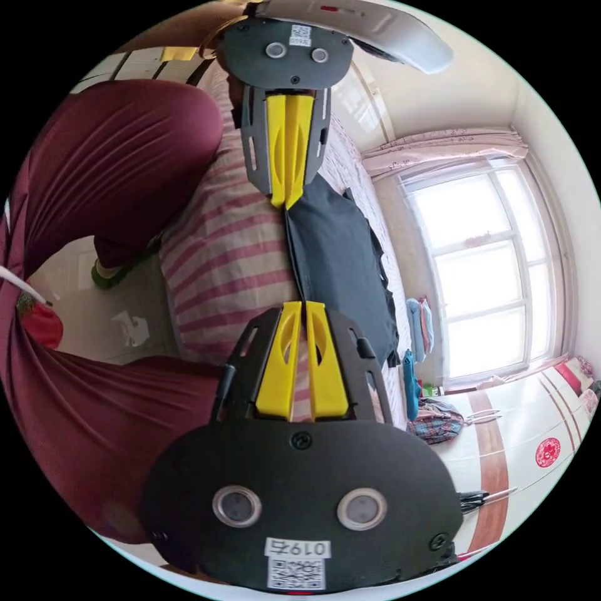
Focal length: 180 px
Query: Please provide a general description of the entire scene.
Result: Two dark grippers with yellow fingers are positioned over a bed, where a piece of black fabric lies on the bedding. A person wearing maroon clothing is beside the bed on the left. A bright window and pale walls are visible on the right.
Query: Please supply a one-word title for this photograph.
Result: Bedroom
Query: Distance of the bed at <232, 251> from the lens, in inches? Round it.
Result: Roughly 8 inches.
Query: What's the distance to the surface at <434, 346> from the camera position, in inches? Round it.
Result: Roughly 79 inches.
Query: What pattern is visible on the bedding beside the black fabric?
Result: Pink and pale stripes
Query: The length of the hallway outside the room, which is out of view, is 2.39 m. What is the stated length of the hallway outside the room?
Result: 2.39 m
